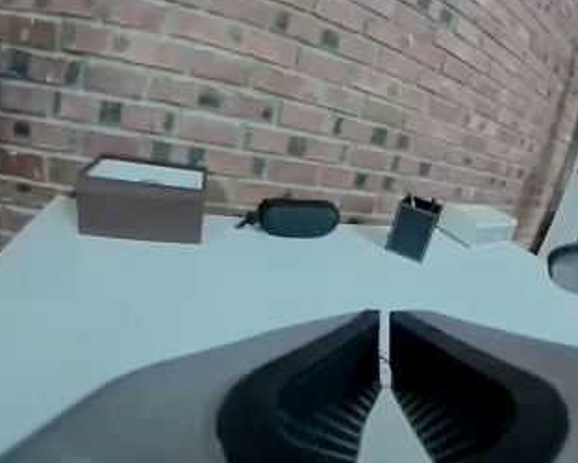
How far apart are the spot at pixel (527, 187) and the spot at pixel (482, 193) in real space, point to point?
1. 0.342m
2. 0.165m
1.
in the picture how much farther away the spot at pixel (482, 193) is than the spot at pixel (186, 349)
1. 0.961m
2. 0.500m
2.
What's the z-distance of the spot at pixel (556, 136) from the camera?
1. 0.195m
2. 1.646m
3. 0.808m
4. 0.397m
3.
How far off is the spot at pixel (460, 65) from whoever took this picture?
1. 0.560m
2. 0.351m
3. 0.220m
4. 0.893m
1.
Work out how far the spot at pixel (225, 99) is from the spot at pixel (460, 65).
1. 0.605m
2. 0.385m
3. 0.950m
1.
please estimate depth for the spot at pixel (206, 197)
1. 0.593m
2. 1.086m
1.
